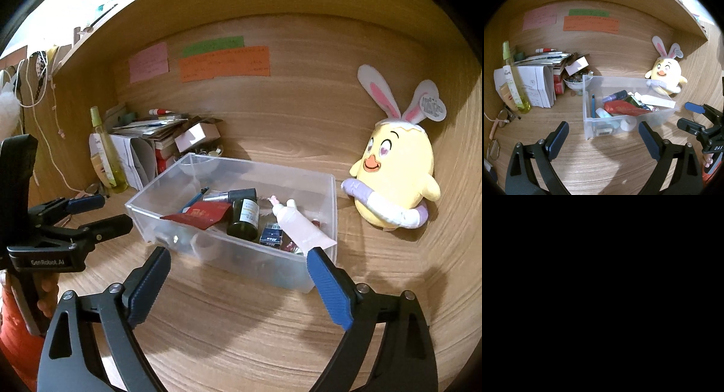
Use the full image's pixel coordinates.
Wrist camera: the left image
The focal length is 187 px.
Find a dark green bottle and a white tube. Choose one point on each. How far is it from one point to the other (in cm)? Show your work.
Dark green bottle: pixel (244, 218), depth ≈ 23.6 cm
White tube: pixel (301, 226), depth ≈ 19.8 cm
Offset in the image plane ≈ 6.2 cm
Depth offset = 23.6 - 19.8 = 3.8 cm
Distance = √(offset in the image plane² + depth offset²) = √(6.2² + 3.8²) = 7.3 cm
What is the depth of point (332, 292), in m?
0.076
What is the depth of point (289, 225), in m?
0.220
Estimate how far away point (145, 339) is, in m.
0.148
